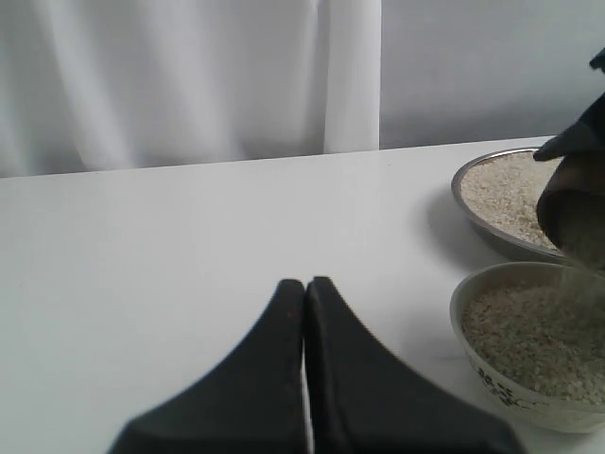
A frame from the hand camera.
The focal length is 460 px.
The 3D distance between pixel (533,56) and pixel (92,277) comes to 0.637 metres.
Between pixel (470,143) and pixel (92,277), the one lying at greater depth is pixel (470,143).
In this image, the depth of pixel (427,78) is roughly 0.674 metres.
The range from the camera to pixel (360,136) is 0.673 metres.
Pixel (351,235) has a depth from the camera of 0.487 metres.
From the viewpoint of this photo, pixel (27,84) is 0.631 metres away.
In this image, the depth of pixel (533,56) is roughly 0.664 metres.
